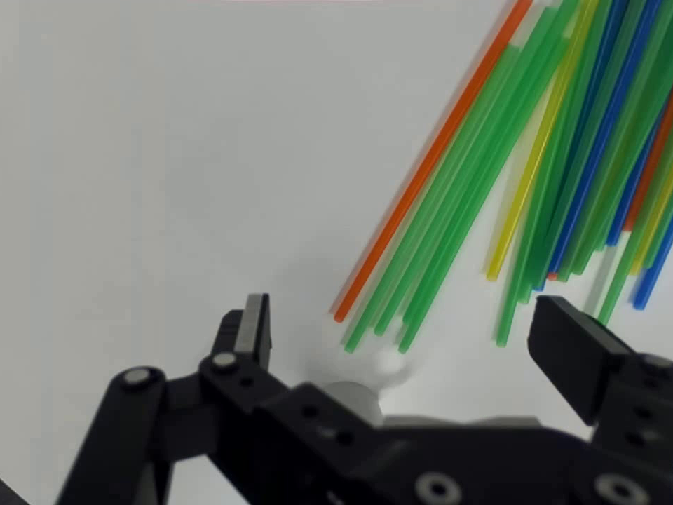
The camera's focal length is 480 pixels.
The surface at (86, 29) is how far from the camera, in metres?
Roughly 0.278 metres.

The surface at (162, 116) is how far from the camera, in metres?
Roughly 0.304 metres.

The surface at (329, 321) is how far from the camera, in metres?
Roughly 0.389 metres.

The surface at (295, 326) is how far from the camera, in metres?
Roughly 0.390 metres.

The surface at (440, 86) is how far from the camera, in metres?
Roughly 0.305 metres.

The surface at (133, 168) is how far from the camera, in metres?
Roughly 0.320 metres.

